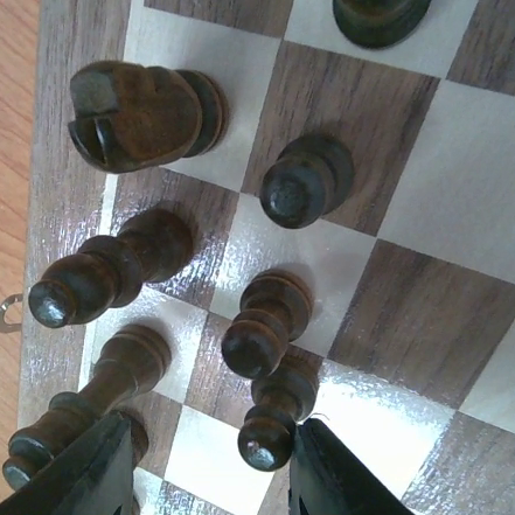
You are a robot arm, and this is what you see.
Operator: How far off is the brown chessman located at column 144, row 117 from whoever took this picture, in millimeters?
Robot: Around 69 mm
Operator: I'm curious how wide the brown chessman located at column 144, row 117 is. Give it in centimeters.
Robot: Around 1.6 cm
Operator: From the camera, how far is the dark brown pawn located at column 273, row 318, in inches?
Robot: Around 3.4 in
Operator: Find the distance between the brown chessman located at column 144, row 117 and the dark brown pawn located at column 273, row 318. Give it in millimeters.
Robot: Around 42 mm
